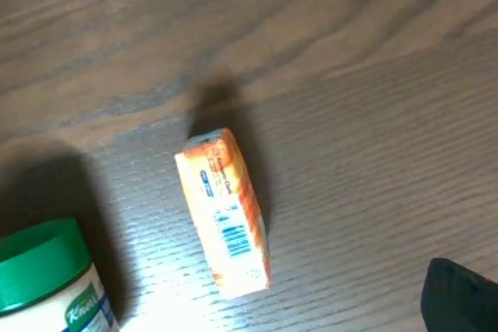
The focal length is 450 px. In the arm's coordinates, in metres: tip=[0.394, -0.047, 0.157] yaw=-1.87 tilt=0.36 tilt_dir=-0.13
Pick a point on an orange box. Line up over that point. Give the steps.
Orange box: pixel (219, 193)
Spot straight below the gripper: (198, 201)
Error right in the picture: about 0.009 m
Error up in the picture: about 0.004 m
Picture right, in the arm's axes = (cos(yaw), sin(yaw)) = (cos(-1.87), sin(-1.87)) = (-0.295, -0.956)
Picture up, in the arm's axes = (-sin(yaw), cos(yaw)) = (0.956, -0.295)
Move = error right * picture right + error up * picture up = 0.009 * (-0.295, -0.956) + 0.004 * (0.956, -0.295) = (0.001, -0.010) m
Target = tip + move = (0.394, -0.047) + (0.001, -0.010) = (0.395, -0.057) m
Length of the move = sqrt(0.001^2 + (-0.010)^2) = 0.010 m
Lined up to begin with (within 0.02 m)? 0.010 < 0.02, so yes
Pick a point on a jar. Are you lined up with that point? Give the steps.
Jar: pixel (42, 320)
Spot straight below the gripper: (198, 201)
Error right in the picture: about -0.072 m
Error up in the picture: about -0.056 m
Picture right, in the arm's axes = (cos(yaw), sin(yaw)) = (cos(-1.87), sin(-1.87)) = (-0.295, -0.956)
Picture up, in the arm's axes = (-sin(yaw), cos(yaw)) = (0.956, -0.295)
Move = error right * picture right + error up * picture up = -0.072 * (-0.295, -0.956) + (-0.056) * (0.956, -0.295) = (-0.032, 0.085) m
Target = tip + move = (0.394, -0.047) + (-0.032, 0.085) = (0.362, 0.038) m
Length of the move = sqrt((-0.032)^2 + 0.085^2) = 0.091 m
Lined up (within 0.02 m)? 0.091 >= 0.02, so no
